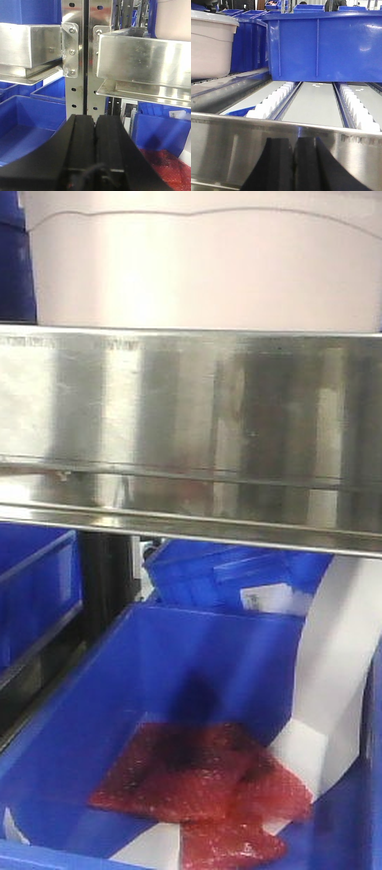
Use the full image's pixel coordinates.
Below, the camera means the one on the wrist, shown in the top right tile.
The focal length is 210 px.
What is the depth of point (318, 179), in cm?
7.9
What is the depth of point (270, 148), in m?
0.098
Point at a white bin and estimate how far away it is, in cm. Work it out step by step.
Position in the image: (191, 44)
Edges: (197, 11), (197, 78)
Apparent size = 78 - 11 = 67 px
True size ≈ 14.7 cm
Depth = focal length · true size / apparent size = 210 · 14.7 / 67 = 46.1 cm
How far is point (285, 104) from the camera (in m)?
0.415
